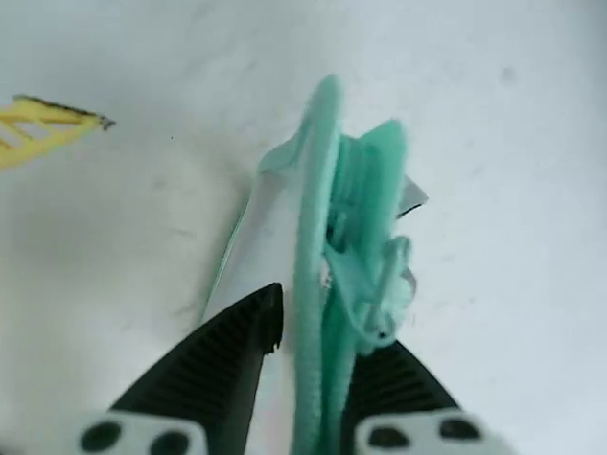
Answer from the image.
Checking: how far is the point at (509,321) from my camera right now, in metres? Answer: 0.343 metres
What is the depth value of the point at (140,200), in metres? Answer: 0.265 metres
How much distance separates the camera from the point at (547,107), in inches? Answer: 13.0 inches
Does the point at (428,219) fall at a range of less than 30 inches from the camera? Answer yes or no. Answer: Yes
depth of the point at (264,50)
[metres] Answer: 0.273 metres
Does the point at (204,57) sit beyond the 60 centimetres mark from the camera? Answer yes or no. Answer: No
